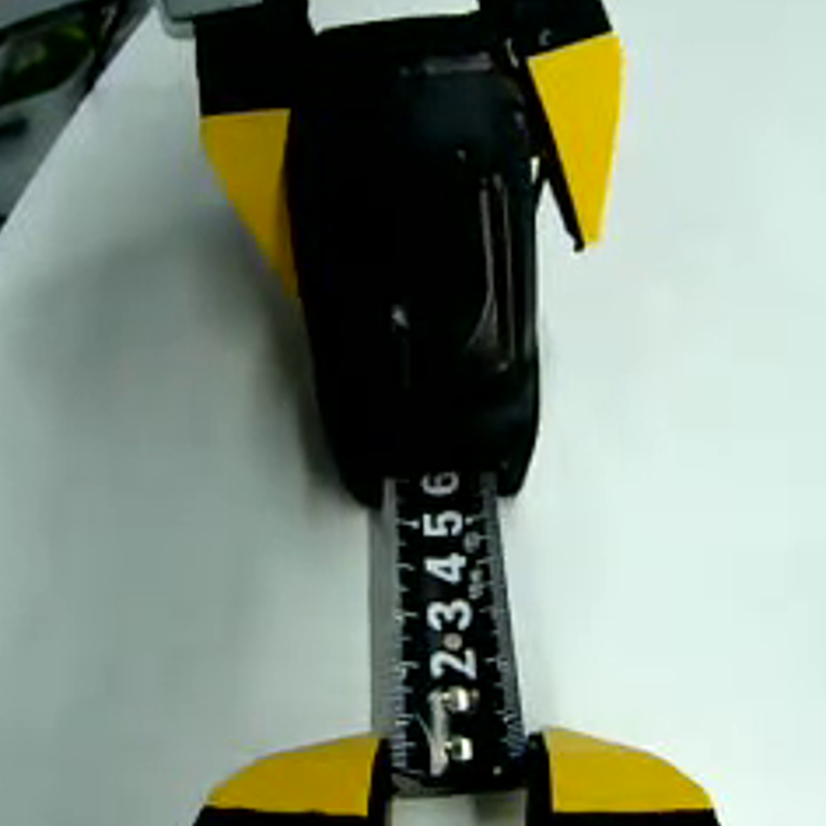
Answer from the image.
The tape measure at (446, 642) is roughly 0.023 meters across.
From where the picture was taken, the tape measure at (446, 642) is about 0.129 meters away.
